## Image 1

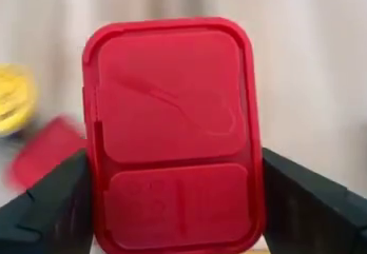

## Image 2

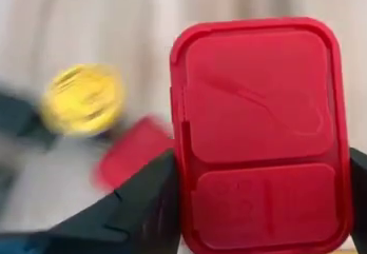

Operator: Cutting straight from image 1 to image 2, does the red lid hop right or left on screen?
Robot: right
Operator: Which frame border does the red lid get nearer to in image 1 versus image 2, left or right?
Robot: left
